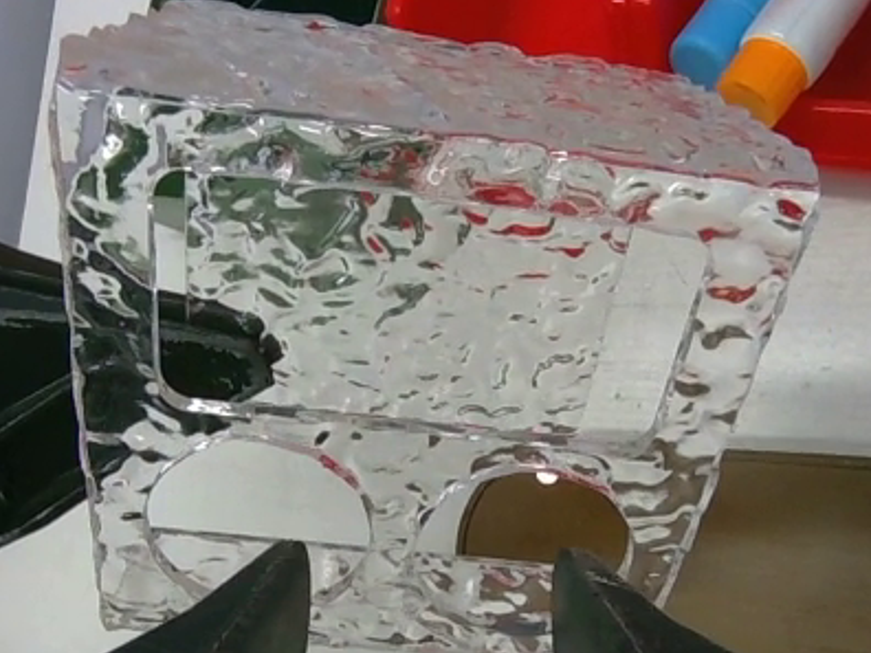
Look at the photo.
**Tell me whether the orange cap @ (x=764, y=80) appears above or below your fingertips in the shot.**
above

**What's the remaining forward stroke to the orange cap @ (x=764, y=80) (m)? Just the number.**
0.218

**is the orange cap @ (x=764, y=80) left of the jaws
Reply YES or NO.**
NO

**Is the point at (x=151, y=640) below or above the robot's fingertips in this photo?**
below

